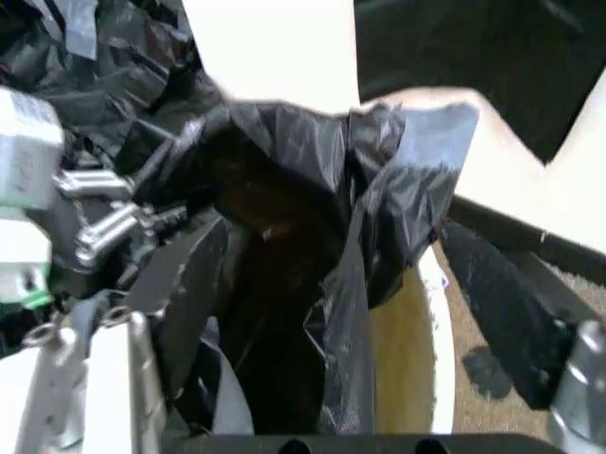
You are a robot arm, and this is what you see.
The distance between the lens and the spot at (132, 111) is 706 mm.
The range from the camera to the spot at (132, 60) is 778 mm.
The spot at (514, 117) is at a depth of 386 mm.
Between the spot at (529, 64) and the spot at (78, 142), the one that comes first in depth is the spot at (529, 64).
The distance between the lens and the spot at (88, 102) is 708 mm.
